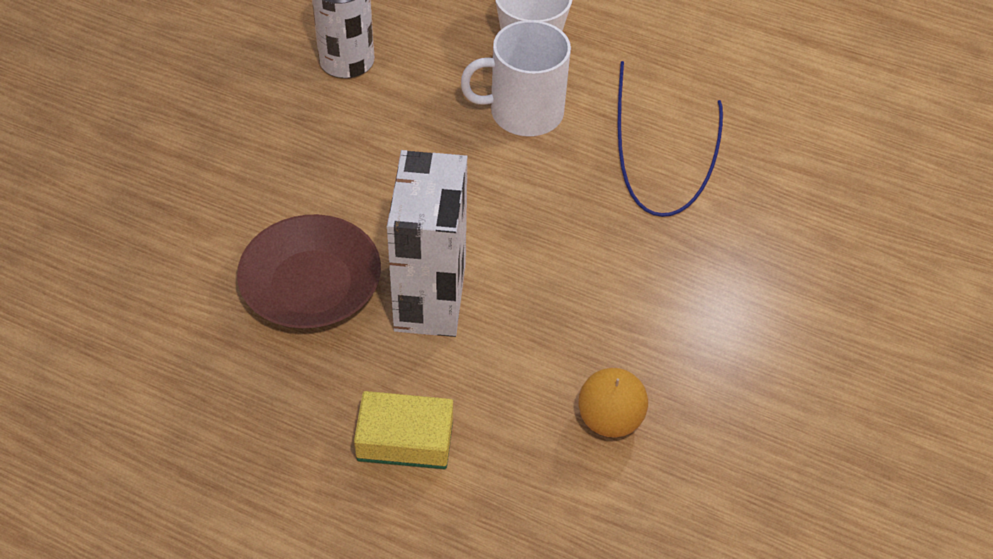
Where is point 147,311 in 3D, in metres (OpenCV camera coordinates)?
(-0.355, 0.033, 1.231)

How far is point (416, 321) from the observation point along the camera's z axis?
3.961ft

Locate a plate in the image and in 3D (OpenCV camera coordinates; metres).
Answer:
[308, 271], at (-0.195, -0.008, 1.263)

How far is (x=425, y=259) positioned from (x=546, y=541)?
27.9cm

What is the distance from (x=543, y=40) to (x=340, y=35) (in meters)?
0.231

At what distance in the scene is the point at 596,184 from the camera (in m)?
1.353

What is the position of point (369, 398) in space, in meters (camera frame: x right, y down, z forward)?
(-0.119, 0.111, 1.133)

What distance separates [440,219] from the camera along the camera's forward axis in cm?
109.7

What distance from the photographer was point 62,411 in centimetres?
116.0

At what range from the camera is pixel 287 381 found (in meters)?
1.187

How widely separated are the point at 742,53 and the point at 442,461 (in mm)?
675

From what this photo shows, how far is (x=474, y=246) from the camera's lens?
1294mm

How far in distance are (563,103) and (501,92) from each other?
78 millimetres

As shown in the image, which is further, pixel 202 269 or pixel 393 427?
pixel 202 269

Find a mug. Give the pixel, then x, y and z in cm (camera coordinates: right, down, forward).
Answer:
[523, 90], at (2.9, -20.8, 133.7)

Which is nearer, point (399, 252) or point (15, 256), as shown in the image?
point (399, 252)

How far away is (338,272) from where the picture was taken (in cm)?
126.3

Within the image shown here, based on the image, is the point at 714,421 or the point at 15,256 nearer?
the point at 714,421

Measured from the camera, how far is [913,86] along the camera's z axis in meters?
1.461
